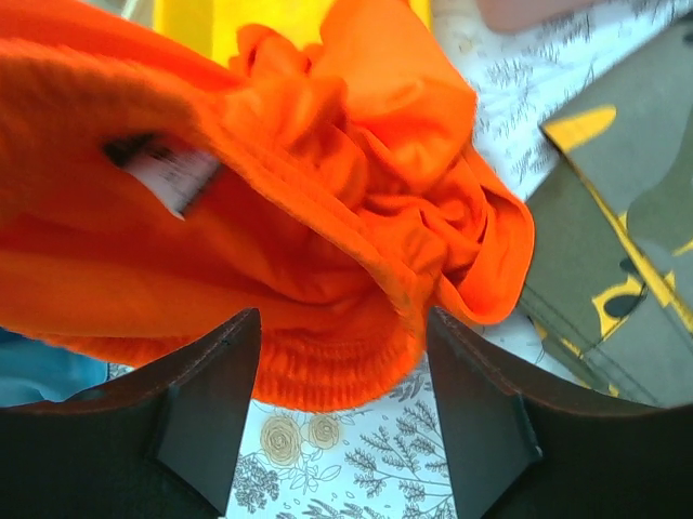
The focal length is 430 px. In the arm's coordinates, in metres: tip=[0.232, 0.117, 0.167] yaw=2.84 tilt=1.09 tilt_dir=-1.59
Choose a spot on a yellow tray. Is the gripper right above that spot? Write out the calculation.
Yellow tray: pixel (200, 24)
Where the gripper would land: (457, 322)
Gap right in the image ≈ -0.230 m
Gap up in the image ≈ 0.290 m
Image right, in the arm's axes = (cos(yaw), sin(yaw)) = (cos(2.84), sin(2.84)) = (-0.955, 0.297)
Image up, in the arm's axes = (-sin(yaw), cos(yaw)) = (-0.297, -0.955)
Move = gap right * image right + gap up * image up = -0.230 * (-0.955, 0.297) + 0.290 * (-0.297, -0.955) = (0.134, -0.345) m
Goal = tip + move = (0.232, 0.117) + (0.134, -0.345) = (0.366, -0.228) m
Length of the move = sqrt(0.134^2 + (-0.345)^2) = 0.370 m
Lined up (within 0.02 m)? 0.370 >= 0.02, so no
